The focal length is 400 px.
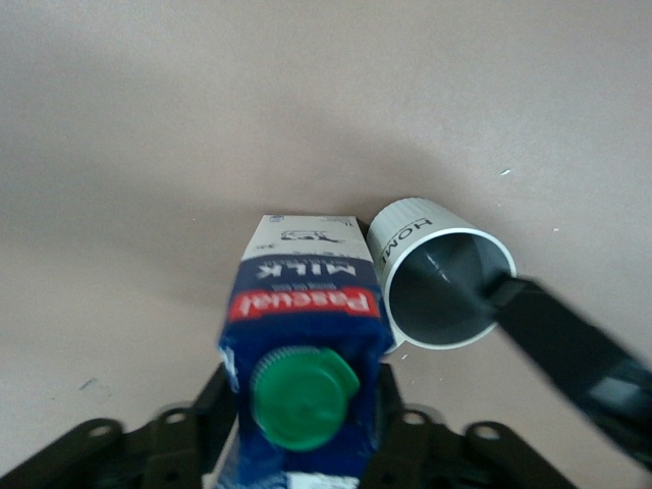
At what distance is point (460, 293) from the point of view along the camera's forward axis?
0.260 m

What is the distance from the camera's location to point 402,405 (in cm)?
12.4

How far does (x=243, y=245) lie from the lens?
0.312 meters

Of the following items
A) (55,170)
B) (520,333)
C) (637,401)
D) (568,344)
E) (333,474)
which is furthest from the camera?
(55,170)

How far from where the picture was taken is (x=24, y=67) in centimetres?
26.2

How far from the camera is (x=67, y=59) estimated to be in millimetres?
262

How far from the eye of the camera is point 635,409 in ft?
0.539

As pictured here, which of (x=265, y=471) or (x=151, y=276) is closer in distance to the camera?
(x=265, y=471)

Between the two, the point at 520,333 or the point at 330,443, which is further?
the point at 520,333

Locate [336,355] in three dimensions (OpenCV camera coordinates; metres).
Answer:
(0.003, 0.036, 0.135)

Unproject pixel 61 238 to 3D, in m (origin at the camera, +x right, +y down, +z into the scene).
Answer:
(-0.205, -0.008, 0.300)

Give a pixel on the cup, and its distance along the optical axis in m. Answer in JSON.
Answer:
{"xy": [439, 276], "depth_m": 0.276}

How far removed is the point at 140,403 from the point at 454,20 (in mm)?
401

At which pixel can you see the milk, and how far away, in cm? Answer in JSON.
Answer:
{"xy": [303, 306], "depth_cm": 14.8}

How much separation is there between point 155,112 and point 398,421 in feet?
0.855

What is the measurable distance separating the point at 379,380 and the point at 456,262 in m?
0.148

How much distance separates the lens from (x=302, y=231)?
0.814 ft

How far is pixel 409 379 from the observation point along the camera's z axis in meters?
0.364

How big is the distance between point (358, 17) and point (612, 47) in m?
0.188
